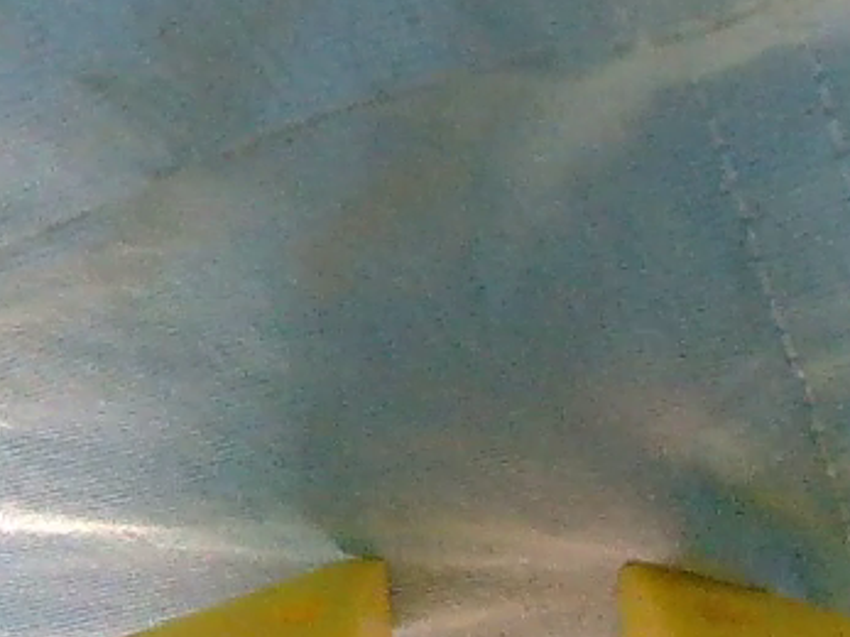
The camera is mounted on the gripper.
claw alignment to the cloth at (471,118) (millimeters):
3 to the left, then 51 up
